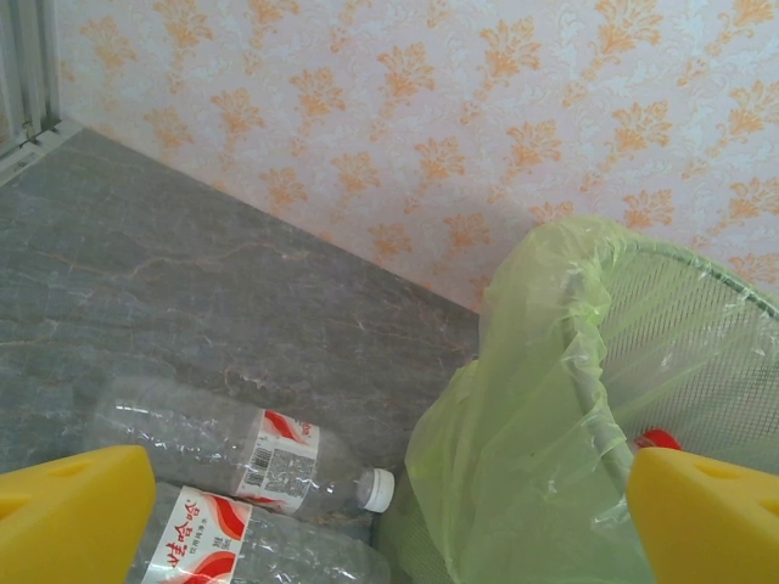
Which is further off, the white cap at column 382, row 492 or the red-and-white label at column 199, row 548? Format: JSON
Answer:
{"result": "white cap"}
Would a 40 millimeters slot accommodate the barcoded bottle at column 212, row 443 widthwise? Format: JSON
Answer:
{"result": false}
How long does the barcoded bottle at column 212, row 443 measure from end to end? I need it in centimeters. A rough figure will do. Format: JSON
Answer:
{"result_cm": 22}
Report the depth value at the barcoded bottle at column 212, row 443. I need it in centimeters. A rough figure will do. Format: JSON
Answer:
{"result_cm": 33}
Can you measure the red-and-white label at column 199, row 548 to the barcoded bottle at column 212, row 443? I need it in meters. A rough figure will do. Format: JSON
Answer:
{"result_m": 0.07}
